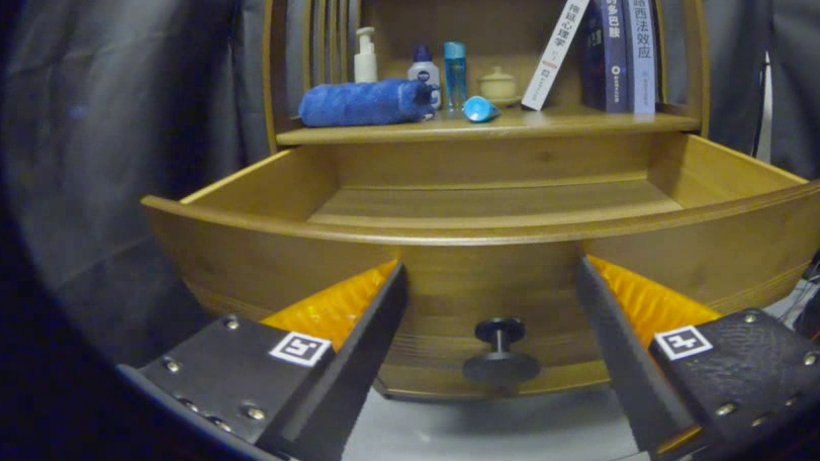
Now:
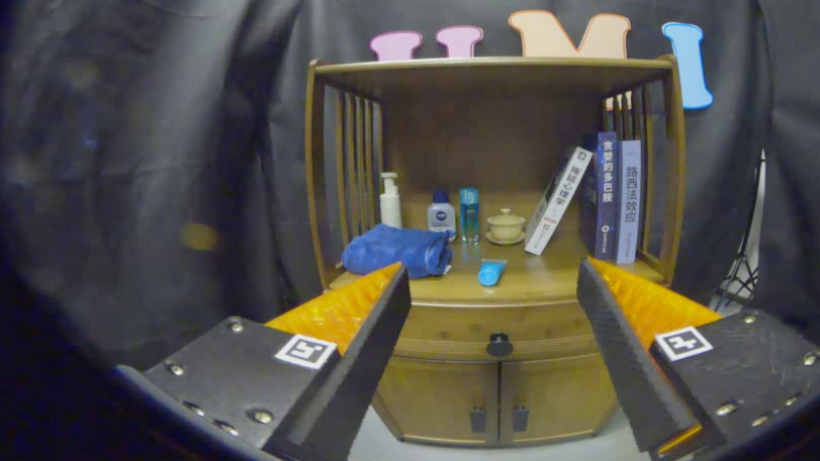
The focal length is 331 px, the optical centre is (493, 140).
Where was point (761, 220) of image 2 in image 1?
[770, 131]
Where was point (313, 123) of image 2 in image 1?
out of view
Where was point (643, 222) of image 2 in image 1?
[660, 62]
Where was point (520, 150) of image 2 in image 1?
[511, 15]
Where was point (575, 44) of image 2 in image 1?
out of view
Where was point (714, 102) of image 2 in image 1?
out of view
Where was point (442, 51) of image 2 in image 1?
out of view
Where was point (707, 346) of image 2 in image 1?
on the gripper
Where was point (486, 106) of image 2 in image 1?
out of view
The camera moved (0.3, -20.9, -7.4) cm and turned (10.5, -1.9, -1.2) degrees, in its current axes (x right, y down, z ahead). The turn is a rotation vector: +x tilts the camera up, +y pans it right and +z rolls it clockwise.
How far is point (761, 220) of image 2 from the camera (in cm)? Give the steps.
In image 1: (770, 131)
Lens distortion: too large to triangulate
Depth ≈ 87.1 cm
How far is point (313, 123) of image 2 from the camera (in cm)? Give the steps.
In image 1: out of view, so can't triangulate
Depth ≈ 43.1 cm
